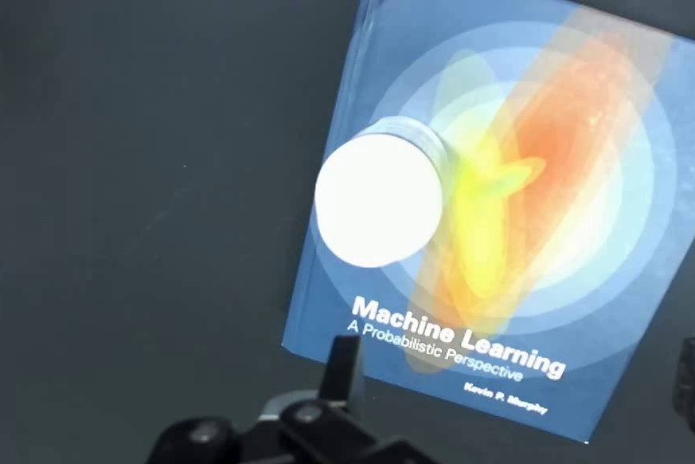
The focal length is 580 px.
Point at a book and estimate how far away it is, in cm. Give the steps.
Position in the image: (540, 128)
Edge pixels: (326, 144), (684, 256)
Apparent span = sqrt((684 - 326)^2 + (256 - 144)^2) = 375 px
Physical span ≈ 21.2 cm
Distance = focal length * physical span / apparent span = 580 * 21.2 / 375 = 32.8 cm
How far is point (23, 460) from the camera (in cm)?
49.9
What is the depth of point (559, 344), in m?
0.361
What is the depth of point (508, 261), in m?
0.343
